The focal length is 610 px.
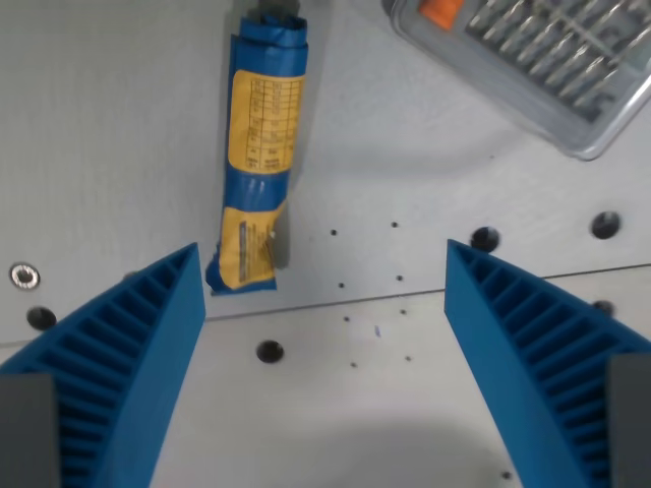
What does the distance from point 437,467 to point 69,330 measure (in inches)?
15.60

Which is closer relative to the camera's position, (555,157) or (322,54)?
(322,54)

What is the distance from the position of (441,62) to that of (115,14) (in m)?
0.165

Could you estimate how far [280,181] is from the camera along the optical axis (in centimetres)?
31.8

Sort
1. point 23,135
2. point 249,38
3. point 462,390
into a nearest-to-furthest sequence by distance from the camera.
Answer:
1. point 249,38
2. point 23,135
3. point 462,390

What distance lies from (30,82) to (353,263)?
202mm

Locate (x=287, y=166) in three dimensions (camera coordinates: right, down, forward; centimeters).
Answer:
(-2.1, -4.3, 31.7)

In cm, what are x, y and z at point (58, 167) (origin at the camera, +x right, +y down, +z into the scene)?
(-14.9, -4.6, 34.1)

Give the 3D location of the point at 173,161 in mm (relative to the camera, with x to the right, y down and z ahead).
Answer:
(-86, -49, 341)

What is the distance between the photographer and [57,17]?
0.306m

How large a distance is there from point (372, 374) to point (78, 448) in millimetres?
333

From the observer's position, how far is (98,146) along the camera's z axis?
0.336 m

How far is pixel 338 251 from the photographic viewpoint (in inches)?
14.61

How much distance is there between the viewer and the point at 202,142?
33.7 cm

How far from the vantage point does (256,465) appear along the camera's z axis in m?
0.449

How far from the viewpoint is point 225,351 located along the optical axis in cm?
40.3

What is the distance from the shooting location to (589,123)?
0.326 meters

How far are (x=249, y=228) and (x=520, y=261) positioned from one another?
0.553ft

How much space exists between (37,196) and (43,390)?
0.289m

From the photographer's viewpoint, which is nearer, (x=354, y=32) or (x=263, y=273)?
(x=354, y=32)

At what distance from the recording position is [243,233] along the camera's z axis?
32.7 cm

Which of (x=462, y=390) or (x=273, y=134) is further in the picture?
(x=462, y=390)

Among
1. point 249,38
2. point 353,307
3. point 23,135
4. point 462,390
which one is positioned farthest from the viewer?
point 462,390
